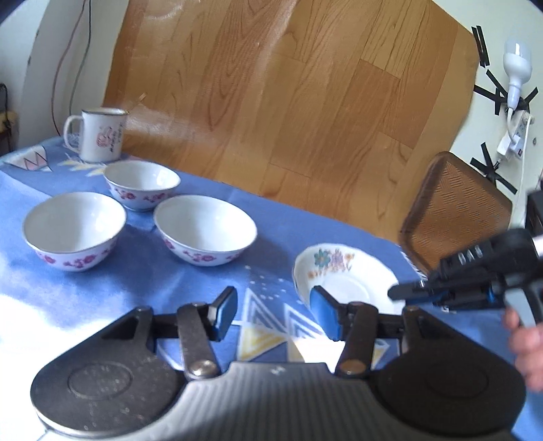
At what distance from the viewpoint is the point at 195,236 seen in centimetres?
23.6

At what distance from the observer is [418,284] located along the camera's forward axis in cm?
19.3

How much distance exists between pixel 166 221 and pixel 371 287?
21.3 centimetres

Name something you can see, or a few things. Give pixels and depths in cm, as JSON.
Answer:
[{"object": "white enamel mug", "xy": [102, 136], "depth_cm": 30.9}, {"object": "blue tablecloth", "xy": [163, 282], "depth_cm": 18.0}, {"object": "white plate", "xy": [343, 271], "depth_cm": 26.5}, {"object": "wood-grain panel", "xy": [288, 102], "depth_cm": 42.1}, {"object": "brown woven tray", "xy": [455, 210], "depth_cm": 46.6}]

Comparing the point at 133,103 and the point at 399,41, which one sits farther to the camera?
the point at 133,103

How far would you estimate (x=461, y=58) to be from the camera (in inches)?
12.99

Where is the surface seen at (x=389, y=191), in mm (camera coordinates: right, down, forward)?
(236, -88, 493)

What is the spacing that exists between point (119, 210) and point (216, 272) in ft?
0.325

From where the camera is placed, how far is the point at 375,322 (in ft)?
0.279

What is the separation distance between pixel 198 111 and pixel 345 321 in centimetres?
46.5

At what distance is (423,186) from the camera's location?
460 mm

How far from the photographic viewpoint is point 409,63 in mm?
359

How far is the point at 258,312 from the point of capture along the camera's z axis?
0.616 feet

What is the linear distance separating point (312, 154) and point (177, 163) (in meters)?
0.254

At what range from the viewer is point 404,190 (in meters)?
0.489

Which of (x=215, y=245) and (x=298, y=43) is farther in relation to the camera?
(x=298, y=43)

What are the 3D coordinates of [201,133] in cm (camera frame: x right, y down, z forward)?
(-14.8, -19.4, 44.9)

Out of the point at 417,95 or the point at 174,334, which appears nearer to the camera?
the point at 174,334
